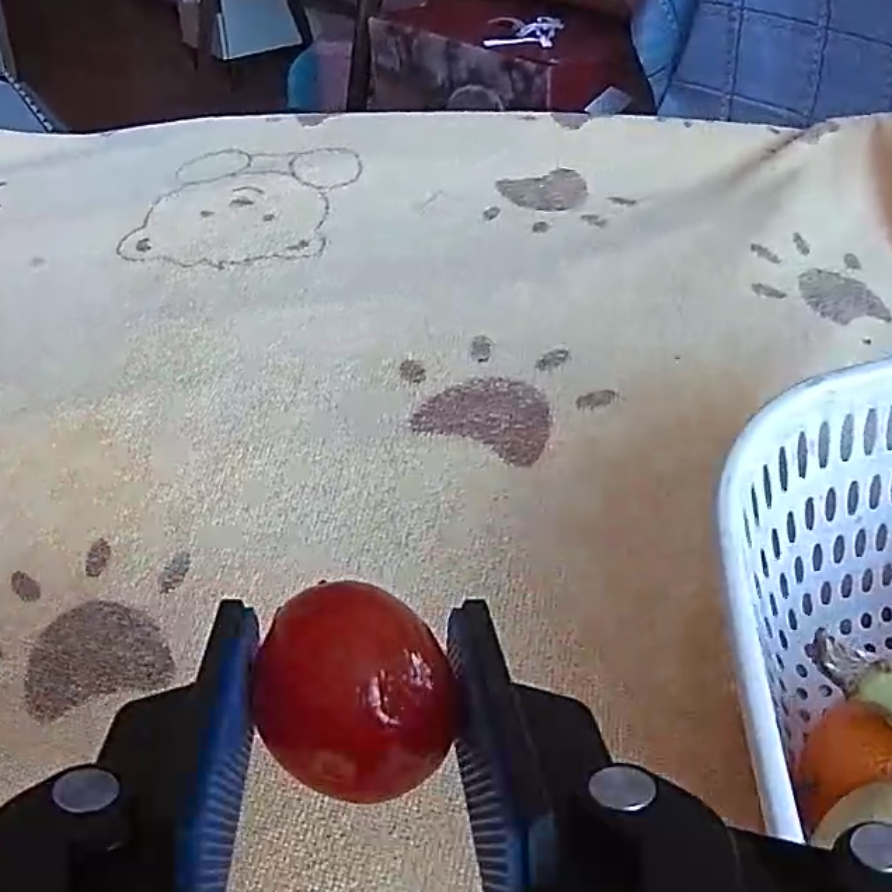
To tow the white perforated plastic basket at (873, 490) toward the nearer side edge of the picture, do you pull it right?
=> Yes
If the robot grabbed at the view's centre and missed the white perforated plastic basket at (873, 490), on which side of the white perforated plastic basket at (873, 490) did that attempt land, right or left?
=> Left
